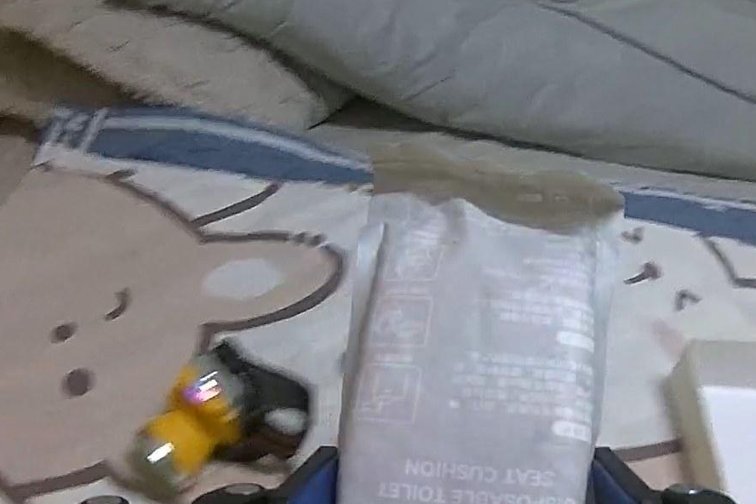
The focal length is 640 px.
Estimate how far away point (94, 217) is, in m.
0.52
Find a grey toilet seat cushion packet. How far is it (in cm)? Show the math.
Position in the image: (487, 270)
Edge pixels: (345, 386), (600, 400)
Apparent size = √((600 − 345)² + (400 − 386)²) = 255 px
Actual size ≈ 5.5 cm
Distance from the camera = focal length × actual size ÷ apparent size = 640 × 5.5 ÷ 255 = 13.8 cm
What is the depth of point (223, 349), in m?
0.39
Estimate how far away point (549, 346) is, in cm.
13.9
